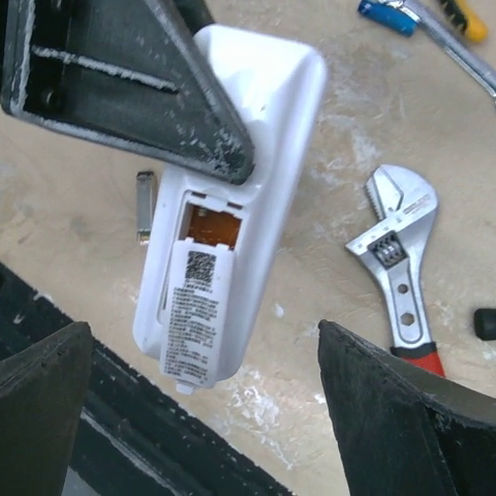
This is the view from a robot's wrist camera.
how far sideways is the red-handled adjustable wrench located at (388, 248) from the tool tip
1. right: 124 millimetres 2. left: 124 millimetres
1
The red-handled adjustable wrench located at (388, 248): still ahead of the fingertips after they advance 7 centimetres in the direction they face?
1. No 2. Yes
2
